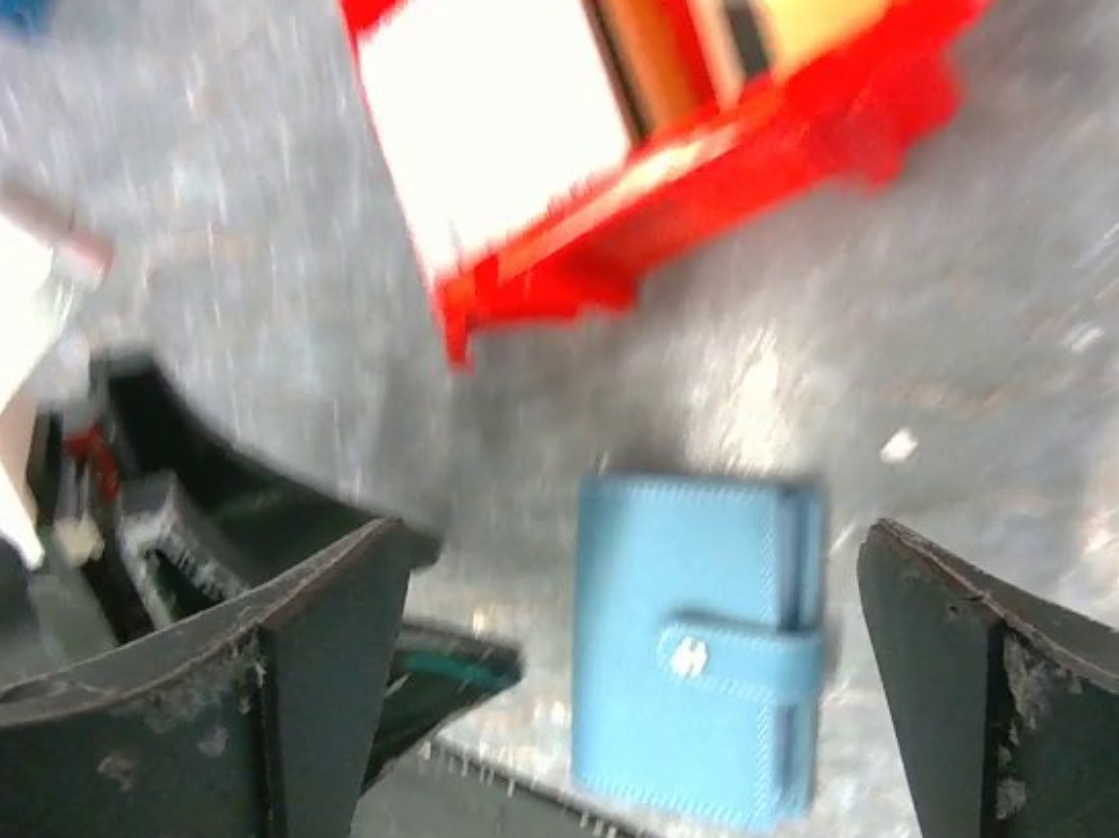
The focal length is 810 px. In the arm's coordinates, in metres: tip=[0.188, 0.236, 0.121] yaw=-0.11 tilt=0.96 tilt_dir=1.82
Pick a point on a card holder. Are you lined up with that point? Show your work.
Card holder: pixel (697, 627)
Where the gripper would land if it went straight down: (781, 500)
Offset right in the image ≈ -0.026 m
Offset up in the image ≈ -0.039 m
Image right, in the arm's axes = (cos(yaw), sin(yaw)) = (cos(-0.11), sin(-0.11)) = (0.994, -0.110)
Image up, in the arm's axes = (-sin(yaw), cos(yaw)) = (0.110, 0.994)
Move = offset right × image right + offset up × image up = -0.026 × (0.994, -0.110) + (-0.039) × (0.110, 0.994) = (-0.030, -0.036) m
Goal = tip + move = (0.188, 0.236) + (-0.030, -0.036) = (0.158, 0.200) m
Length of the move = √((-0.030)² + (-0.036)²) = 0.047 m
Lined up (within 0.02 m)? 0.047 ≥ 0.02, so no
